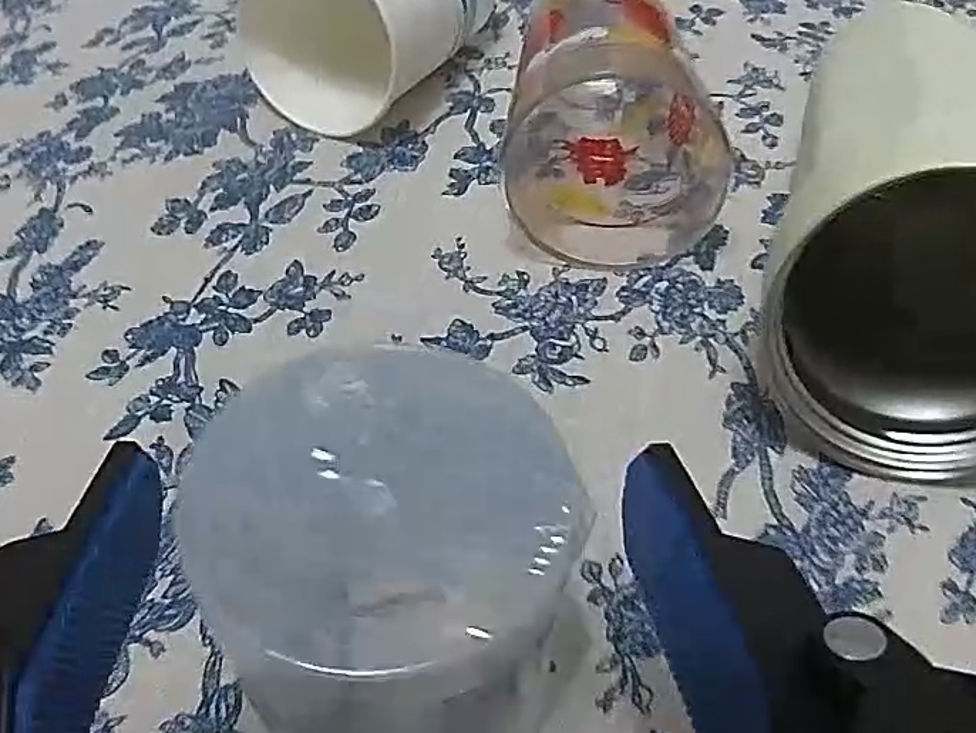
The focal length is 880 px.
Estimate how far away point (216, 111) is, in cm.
32.9
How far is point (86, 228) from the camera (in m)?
0.284
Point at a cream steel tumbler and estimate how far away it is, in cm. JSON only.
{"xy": [939, 252], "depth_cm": 19.6}
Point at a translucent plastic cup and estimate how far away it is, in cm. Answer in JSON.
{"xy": [382, 548], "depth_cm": 10.8}
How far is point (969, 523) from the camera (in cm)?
17.9
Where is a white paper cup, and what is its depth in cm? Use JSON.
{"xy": [354, 32], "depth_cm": 29.3}
